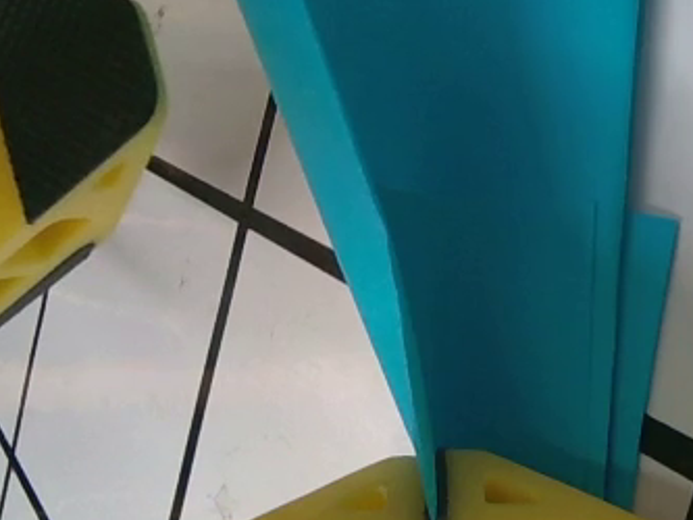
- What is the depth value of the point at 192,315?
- around 170 mm
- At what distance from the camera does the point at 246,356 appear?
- around 152 mm
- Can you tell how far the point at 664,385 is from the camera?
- around 84 mm
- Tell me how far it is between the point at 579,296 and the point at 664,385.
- around 13 mm
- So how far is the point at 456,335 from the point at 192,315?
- around 82 mm
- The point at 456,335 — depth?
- around 101 mm
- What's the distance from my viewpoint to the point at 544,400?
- around 94 mm
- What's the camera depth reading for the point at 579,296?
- around 91 mm
